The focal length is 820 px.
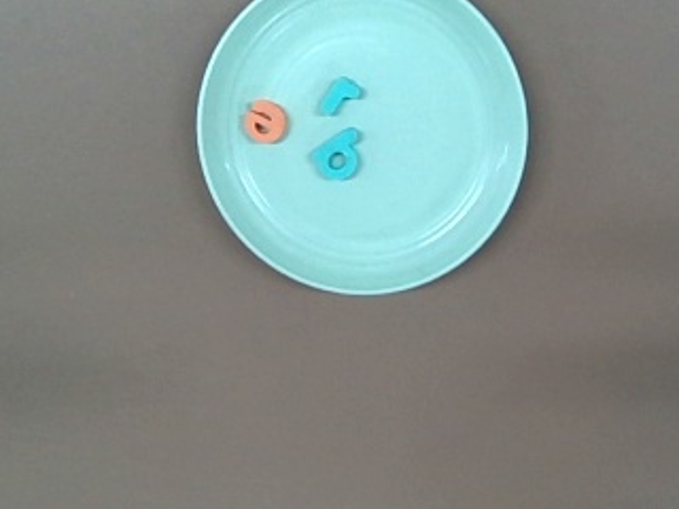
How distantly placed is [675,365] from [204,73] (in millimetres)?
362

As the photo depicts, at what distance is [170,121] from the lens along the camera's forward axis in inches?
20.83

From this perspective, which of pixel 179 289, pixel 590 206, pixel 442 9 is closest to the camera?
pixel 442 9

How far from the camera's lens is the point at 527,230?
1.720 ft

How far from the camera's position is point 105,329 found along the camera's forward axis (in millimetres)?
569

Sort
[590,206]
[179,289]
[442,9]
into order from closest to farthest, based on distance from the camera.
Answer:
1. [442,9]
2. [590,206]
3. [179,289]

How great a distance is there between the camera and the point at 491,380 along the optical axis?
55.1cm

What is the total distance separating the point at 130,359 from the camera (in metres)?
0.572

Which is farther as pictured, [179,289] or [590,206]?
[179,289]

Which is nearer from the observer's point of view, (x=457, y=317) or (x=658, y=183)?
(x=658, y=183)

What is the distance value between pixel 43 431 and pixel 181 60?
28.0 cm

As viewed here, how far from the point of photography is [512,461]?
22.17 inches

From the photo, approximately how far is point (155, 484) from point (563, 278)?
12.68 inches

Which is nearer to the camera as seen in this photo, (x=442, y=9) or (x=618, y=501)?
(x=442, y=9)

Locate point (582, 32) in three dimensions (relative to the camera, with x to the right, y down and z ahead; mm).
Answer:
(148, -134, 492)

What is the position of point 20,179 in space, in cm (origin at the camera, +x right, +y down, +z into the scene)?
(-20.6, -4.9, 54.8)

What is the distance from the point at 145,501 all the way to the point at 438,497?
0.211 metres

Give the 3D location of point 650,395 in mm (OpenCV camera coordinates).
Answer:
(211, 96, 542)

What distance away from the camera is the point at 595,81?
1.634 feet

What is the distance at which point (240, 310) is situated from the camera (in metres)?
0.556

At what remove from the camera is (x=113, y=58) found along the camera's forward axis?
523 millimetres

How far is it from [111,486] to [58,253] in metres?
0.174

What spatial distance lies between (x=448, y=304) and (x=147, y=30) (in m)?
0.257
